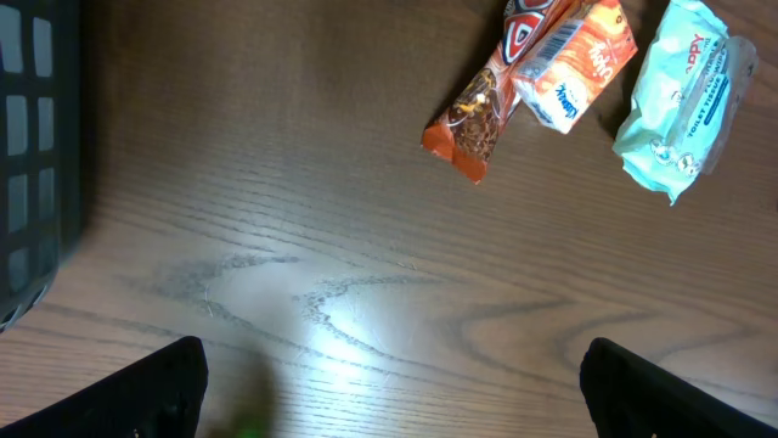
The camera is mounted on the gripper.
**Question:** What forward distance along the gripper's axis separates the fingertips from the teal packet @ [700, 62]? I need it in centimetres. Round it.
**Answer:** 20 cm

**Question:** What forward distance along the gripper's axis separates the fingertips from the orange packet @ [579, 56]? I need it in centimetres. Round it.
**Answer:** 18 cm

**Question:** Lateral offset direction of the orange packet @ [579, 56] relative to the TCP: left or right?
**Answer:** right

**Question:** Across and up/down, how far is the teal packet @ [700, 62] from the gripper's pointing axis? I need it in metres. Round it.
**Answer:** right by 0.20 m and up by 0.05 m

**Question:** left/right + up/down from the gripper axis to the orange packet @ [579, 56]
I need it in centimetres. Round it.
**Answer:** right by 11 cm and up by 6 cm

